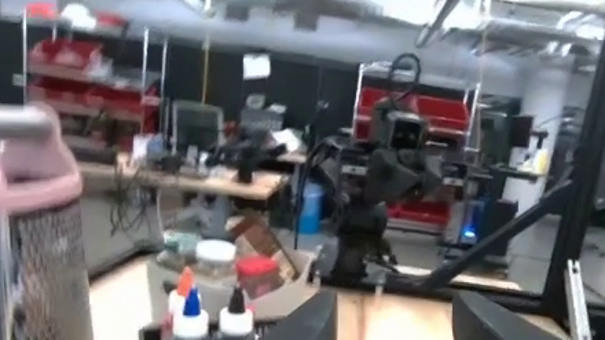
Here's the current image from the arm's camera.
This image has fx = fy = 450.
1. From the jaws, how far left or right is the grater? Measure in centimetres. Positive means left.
26.6
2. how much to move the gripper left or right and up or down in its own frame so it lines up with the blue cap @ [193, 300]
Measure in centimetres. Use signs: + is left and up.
14.6, -11.9
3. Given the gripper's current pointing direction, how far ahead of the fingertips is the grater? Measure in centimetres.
17.8
